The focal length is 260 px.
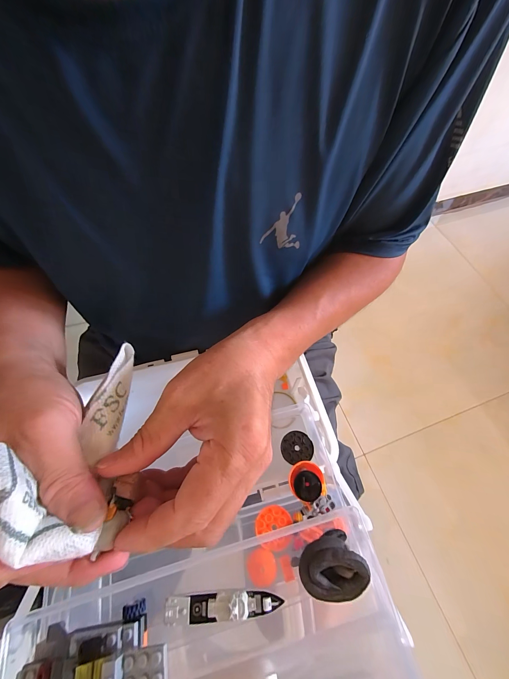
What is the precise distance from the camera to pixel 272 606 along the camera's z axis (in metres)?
0.17

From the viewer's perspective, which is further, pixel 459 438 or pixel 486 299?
pixel 486 299

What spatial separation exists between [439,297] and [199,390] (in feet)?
4.04

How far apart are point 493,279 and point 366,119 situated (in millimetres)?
1363

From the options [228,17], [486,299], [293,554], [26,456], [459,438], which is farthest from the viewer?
[486,299]

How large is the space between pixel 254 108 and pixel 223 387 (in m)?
0.16

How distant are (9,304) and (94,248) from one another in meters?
0.11

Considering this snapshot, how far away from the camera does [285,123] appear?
0.486 feet

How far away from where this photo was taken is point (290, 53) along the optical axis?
12.7cm

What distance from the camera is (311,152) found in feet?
0.54

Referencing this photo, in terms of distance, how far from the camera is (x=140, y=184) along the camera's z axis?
0.16m

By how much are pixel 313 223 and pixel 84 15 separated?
6.34 inches

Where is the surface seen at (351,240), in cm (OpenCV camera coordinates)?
(10.1, -10.4, 27.1)

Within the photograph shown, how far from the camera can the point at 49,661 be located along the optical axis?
5.99 inches

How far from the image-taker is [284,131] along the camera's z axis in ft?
0.50

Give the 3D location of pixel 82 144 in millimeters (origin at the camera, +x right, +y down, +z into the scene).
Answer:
(-94, -107, 142)

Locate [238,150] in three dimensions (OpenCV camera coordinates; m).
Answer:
(-0.009, -0.110, 0.151)

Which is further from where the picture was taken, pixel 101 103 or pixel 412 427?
pixel 412 427

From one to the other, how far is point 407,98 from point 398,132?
1.9cm

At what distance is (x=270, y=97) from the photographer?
13.7 centimetres

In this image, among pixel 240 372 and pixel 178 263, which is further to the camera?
pixel 178 263

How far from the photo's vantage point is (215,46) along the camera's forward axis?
0.392ft

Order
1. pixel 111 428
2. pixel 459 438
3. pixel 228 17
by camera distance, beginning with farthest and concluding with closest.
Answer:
pixel 459 438
pixel 111 428
pixel 228 17
